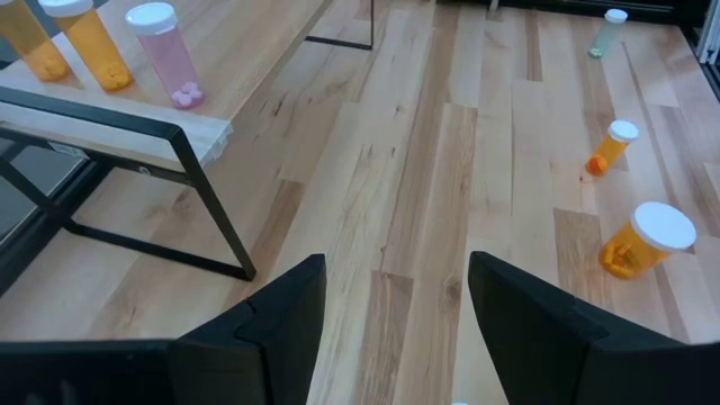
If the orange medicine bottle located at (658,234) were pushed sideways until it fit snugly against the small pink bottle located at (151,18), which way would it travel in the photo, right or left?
Left
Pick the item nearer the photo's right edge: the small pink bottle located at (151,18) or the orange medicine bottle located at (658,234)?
The orange medicine bottle
